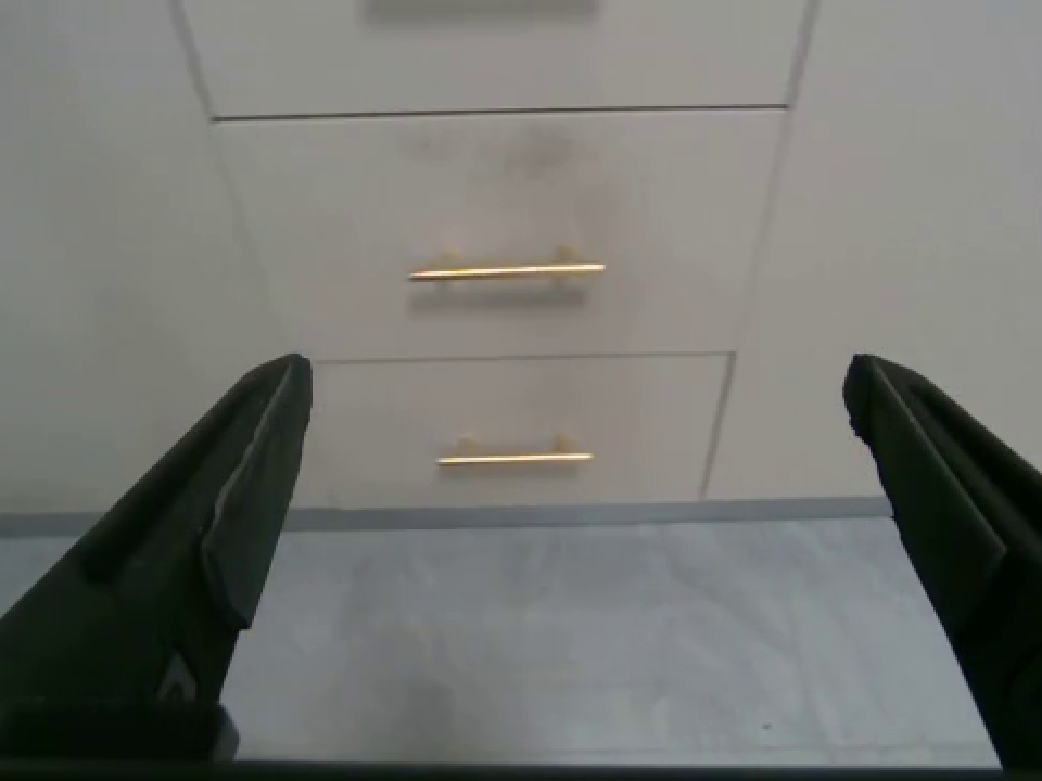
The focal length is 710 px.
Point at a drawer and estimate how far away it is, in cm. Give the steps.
Pixel: (296, 55)
Endpoints: (198, 58), (793, 58)
Span in the image = 793 - 198 = 595 px
True span ~ 39.8 cm
Depth = focal length * true span / span in the image = 710 * 39.8 / 595 = 47.5 cm
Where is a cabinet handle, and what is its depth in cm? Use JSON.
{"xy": [565, 267], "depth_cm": 57.9}
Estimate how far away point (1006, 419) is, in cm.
75.3
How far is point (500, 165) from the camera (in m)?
0.526
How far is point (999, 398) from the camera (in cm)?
72.9
